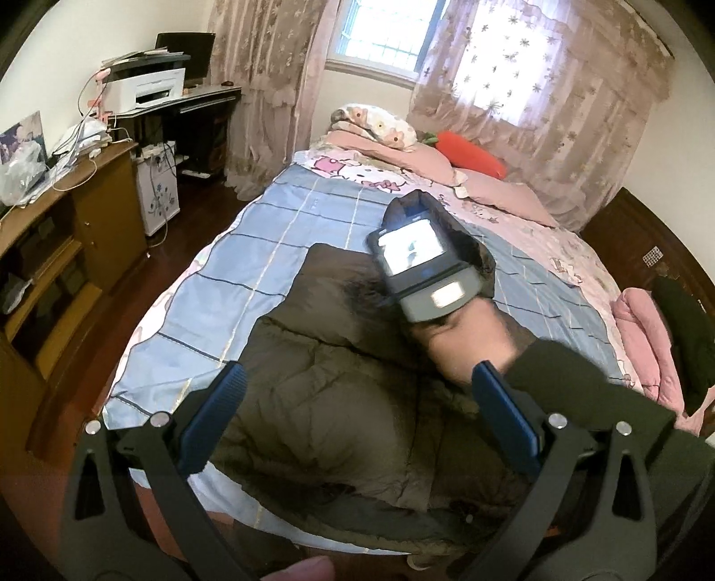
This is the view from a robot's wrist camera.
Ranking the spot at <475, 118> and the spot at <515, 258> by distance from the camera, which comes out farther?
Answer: The spot at <475, 118>
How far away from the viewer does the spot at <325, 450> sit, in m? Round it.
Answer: 0.29 m
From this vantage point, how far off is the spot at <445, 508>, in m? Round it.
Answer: 0.27 m
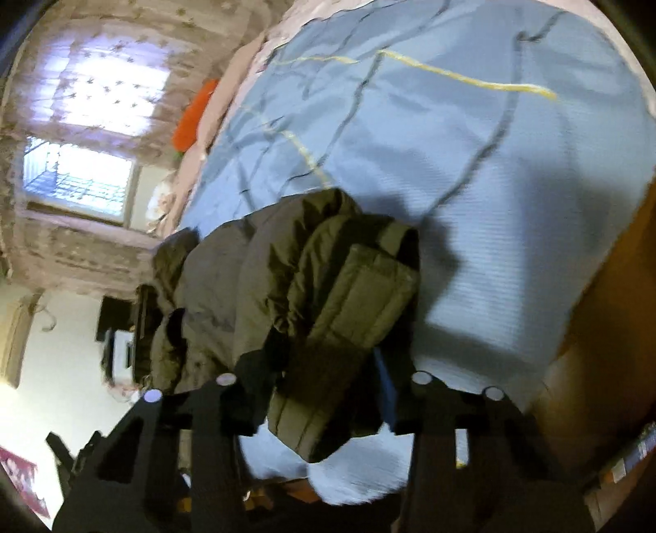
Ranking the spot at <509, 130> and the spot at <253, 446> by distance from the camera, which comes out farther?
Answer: The spot at <253, 446>
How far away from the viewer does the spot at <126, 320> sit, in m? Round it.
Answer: 1.80 m
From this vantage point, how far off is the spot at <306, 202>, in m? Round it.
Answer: 0.13 m
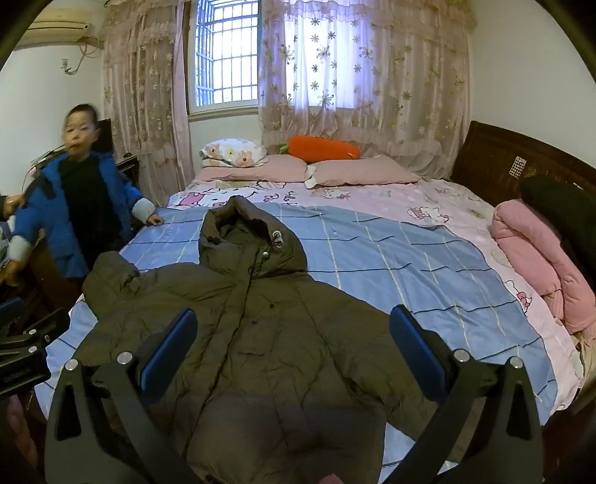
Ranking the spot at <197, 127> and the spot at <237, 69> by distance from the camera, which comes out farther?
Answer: The spot at <237, 69>
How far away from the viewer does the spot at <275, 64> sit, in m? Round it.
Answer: 1.20 m
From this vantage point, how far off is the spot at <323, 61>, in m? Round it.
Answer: 1.17 m
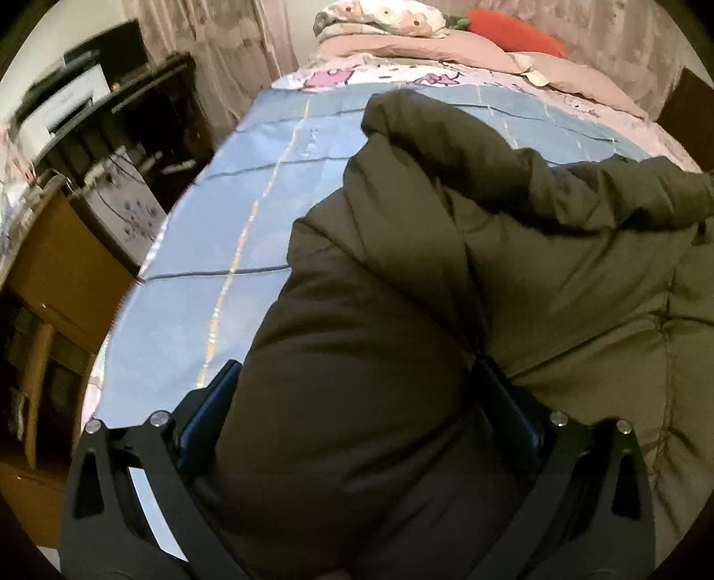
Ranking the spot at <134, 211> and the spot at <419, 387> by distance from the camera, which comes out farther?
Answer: The spot at <134, 211>
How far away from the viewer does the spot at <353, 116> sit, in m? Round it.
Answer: 0.36 m
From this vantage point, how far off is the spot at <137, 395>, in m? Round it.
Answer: 0.15 m
